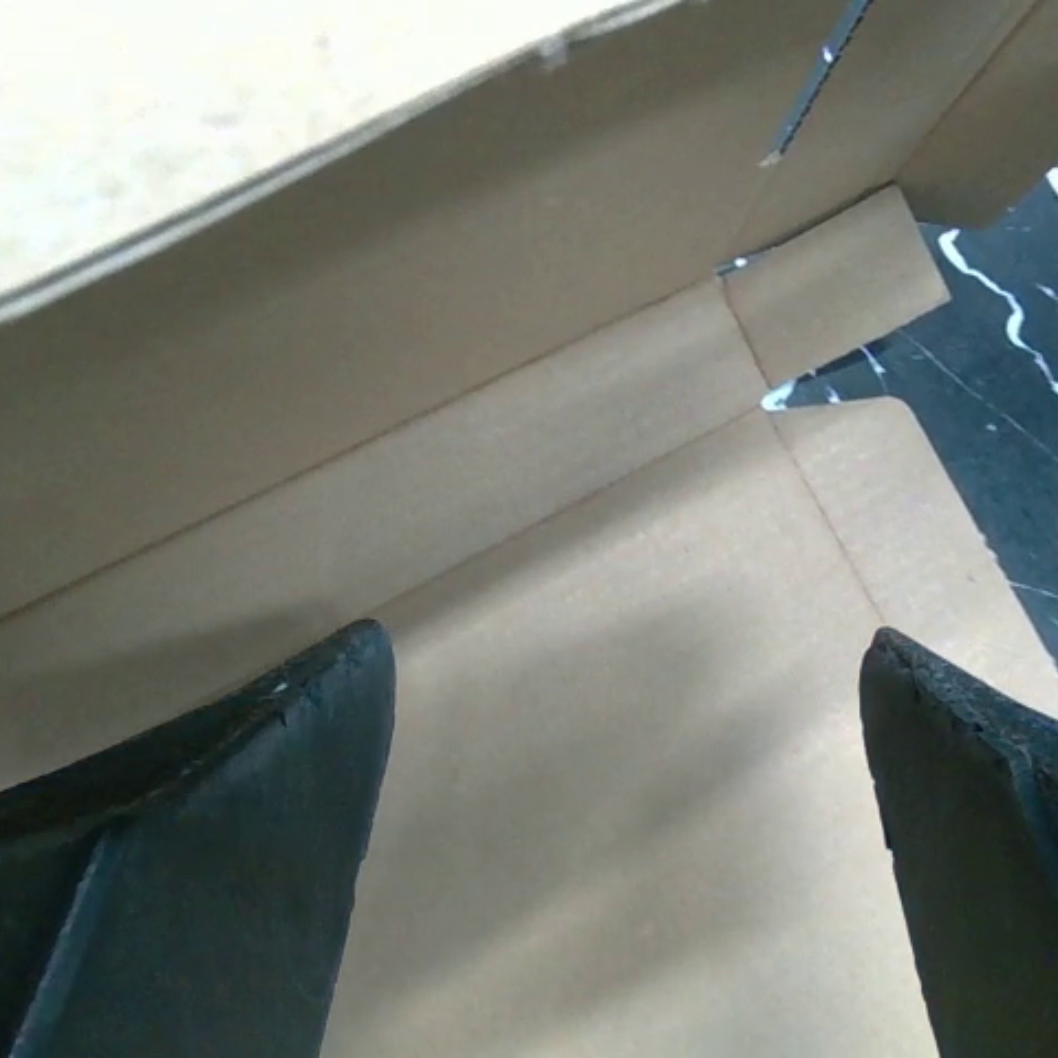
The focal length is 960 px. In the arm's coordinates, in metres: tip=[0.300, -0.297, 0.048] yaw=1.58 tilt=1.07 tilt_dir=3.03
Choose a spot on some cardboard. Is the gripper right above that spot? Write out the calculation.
Cardboard: at (607, 578)
Spot straight below the gripper: (587, 662)
Offset right in the picture ≈ 0.003 m
Offset up in the picture ≈ 0.016 m
Picture right, in the arm's axes = (cos(yaw), sin(yaw)) = (cos(1.58), sin(1.58)) = (-0.009, 1.000)
Picture up, in the arm's axes = (-sin(yaw), cos(yaw)) = (-1.000, -0.009)
Move = offset right * picture right + offset up * picture up = 0.003 * (-0.009, 1.000) + 0.016 * (-1.000, -0.009) = (-0.016, 0.003) m
New position = tip + move = (0.300, -0.297) + (-0.016, 0.003) = (0.284, -0.294) m
Length of the move = sqrt((-0.016)^2 + 0.003^2) = 0.016 m
Lined up (within 0.02 m)? 0.016 < 0.02, so yes
